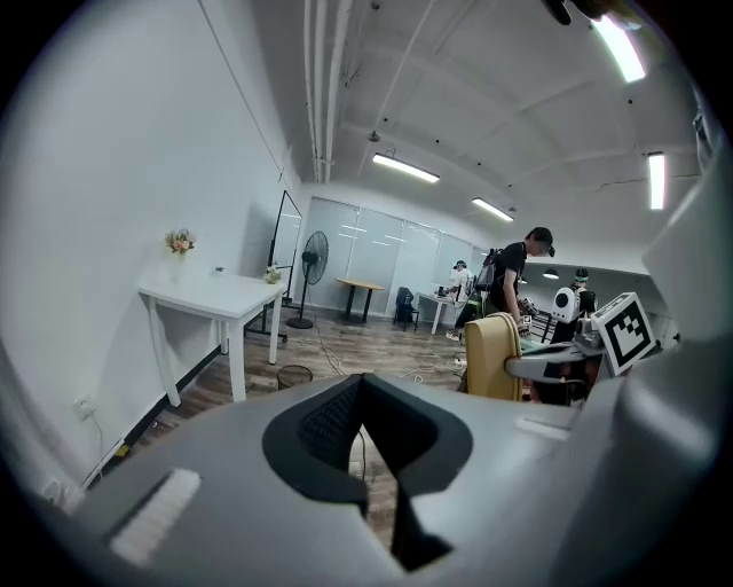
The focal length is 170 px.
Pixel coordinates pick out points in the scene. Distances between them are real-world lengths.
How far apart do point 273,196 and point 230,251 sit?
1.166 meters

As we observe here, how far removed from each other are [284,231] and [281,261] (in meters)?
0.408

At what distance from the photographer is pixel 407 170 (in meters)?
2.655

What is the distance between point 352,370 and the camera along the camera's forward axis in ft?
5.535

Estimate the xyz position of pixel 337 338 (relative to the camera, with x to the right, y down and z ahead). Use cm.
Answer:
(-37.9, 68.2, 240.7)

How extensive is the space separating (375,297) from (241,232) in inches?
123.97

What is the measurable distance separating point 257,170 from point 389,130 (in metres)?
2.658

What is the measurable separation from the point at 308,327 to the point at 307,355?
0.797m

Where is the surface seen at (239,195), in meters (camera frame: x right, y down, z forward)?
(-1.141, -0.883, 1.277)

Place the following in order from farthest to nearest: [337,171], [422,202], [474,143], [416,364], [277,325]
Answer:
[422,202], [337,171], [474,143], [416,364], [277,325]

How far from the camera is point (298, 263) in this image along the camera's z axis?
12.042 ft

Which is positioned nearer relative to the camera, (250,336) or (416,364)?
(250,336)

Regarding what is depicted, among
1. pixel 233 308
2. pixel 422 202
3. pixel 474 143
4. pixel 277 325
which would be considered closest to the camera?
pixel 233 308

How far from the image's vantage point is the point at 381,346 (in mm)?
2421

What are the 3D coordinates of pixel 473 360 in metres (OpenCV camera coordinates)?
(0.169, 0.107, 0.231)

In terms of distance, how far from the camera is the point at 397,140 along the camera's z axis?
8.697 feet

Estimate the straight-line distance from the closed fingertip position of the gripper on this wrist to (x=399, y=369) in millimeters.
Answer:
1991

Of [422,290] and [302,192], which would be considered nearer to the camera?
[302,192]

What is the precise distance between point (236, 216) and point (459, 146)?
406.5cm

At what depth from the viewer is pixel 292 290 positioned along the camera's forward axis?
3.718 m

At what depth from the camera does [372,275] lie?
13.313 ft

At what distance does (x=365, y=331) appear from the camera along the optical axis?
291.7 cm

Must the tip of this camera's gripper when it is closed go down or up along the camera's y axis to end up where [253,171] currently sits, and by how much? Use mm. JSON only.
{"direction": "up", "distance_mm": 1264}

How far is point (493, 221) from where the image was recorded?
4.586m

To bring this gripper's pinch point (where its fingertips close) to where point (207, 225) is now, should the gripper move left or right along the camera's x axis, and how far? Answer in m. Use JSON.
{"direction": "left", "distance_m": 1.139}

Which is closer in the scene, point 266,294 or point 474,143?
point 266,294

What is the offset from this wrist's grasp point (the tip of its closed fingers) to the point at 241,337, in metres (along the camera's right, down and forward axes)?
(-0.570, 0.160, 0.574)
